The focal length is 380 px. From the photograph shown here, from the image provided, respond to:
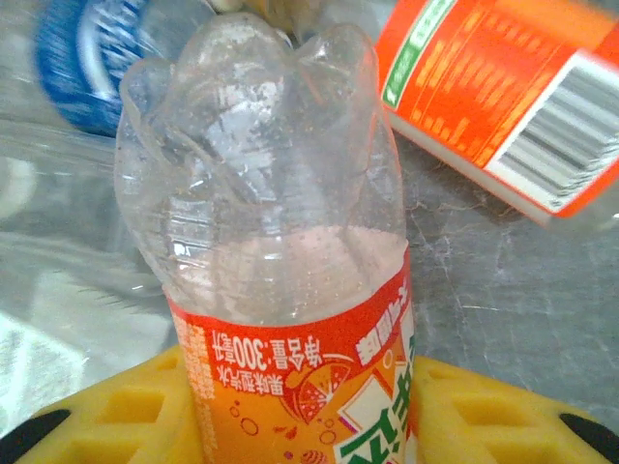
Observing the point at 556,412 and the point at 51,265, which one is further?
the point at 51,265

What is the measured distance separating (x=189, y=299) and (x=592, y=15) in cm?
11.9

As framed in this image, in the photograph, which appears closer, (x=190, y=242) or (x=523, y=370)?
(x=190, y=242)

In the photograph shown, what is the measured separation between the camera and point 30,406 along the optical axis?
156 mm

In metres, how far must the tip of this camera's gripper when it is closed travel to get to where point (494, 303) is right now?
0.098

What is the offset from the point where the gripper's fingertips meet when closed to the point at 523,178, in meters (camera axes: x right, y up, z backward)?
(0.059, 0.049, -0.012)

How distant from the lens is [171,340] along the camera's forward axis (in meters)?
0.189

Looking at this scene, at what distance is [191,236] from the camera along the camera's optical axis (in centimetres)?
7.2

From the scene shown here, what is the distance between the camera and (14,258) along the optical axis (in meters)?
0.173

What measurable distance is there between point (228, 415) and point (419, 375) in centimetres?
3.9

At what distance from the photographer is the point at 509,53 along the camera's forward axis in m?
0.100

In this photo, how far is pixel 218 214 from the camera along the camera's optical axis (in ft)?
0.236

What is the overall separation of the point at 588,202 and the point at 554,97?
3.0 cm

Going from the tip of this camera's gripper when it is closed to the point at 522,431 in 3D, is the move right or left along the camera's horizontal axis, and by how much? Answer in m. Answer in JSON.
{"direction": "right", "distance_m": 0.032}

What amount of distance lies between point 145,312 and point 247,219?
0.137 meters

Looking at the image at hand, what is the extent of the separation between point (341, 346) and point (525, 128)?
0.260 ft

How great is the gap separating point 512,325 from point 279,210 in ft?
0.425

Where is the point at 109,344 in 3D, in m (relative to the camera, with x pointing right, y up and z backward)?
(-0.088, -0.050, -0.162)

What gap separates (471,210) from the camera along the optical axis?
0.519ft

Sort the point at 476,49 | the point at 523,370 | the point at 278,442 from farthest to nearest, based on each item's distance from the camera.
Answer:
the point at 523,370 > the point at 476,49 > the point at 278,442

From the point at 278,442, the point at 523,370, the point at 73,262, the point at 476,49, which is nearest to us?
the point at 278,442

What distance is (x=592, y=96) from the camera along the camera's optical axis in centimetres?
9.4

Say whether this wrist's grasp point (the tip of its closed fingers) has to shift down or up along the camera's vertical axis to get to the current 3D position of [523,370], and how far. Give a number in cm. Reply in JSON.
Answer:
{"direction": "down", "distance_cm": 2.3}

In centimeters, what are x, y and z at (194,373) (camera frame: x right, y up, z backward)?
(-2.1, -2.6, -6.8)

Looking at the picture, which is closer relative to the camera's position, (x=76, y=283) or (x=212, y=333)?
(x=212, y=333)

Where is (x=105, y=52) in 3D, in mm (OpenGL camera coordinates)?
(-73, 62, -131)

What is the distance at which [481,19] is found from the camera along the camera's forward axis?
10.2cm
